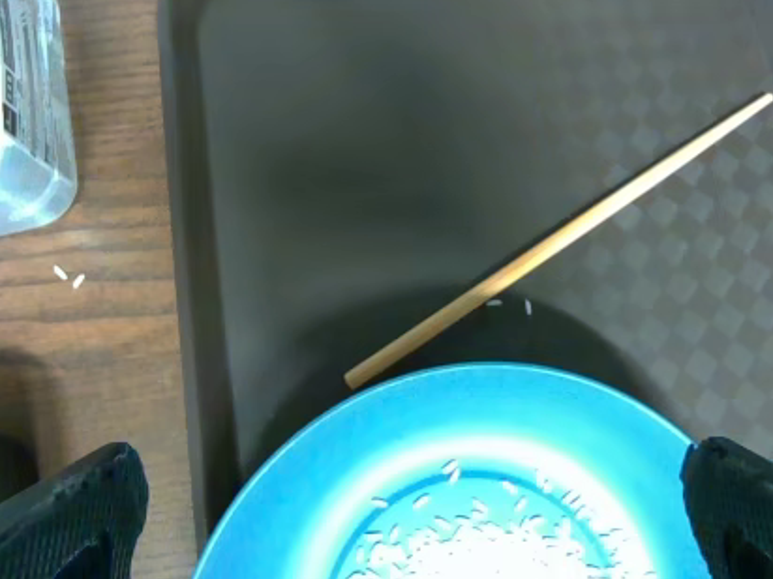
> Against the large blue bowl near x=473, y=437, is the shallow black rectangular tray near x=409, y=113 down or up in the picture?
up
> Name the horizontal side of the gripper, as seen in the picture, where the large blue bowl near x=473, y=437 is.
right
